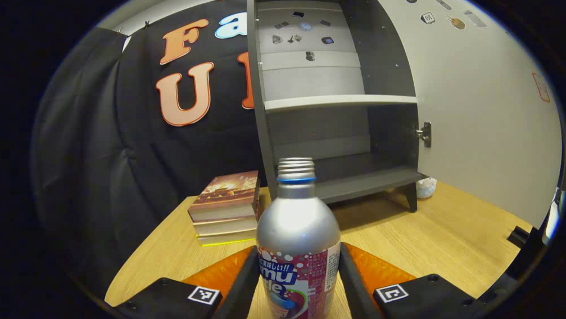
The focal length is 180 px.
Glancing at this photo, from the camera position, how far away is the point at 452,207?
13.03 inches

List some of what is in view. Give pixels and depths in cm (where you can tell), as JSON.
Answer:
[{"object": "bottle", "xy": [298, 254], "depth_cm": 9.3}, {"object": "wooden table", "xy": [444, 237], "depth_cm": 24.9}, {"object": "cabinet door", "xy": [477, 102]}]

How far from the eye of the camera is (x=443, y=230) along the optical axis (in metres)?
0.269

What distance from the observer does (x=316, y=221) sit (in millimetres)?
103

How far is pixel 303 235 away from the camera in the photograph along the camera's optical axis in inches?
3.80

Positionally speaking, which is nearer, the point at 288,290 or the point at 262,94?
the point at 288,290

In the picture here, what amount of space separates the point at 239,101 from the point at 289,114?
30.1cm

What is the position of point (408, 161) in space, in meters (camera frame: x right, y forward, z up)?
(0.324, 0.389, -0.002)

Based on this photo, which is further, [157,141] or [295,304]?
[157,141]

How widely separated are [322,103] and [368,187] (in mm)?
210

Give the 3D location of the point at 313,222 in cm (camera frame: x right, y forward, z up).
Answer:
(1.8, 10.2, -4.3)

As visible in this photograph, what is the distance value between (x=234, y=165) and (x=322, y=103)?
1.957ft

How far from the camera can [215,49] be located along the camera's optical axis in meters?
0.678

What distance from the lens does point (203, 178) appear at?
821mm

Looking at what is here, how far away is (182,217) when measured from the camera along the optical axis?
0.591 metres

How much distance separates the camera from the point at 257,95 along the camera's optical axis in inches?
11.59

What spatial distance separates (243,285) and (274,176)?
0.262 metres

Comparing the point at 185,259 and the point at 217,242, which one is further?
the point at 217,242
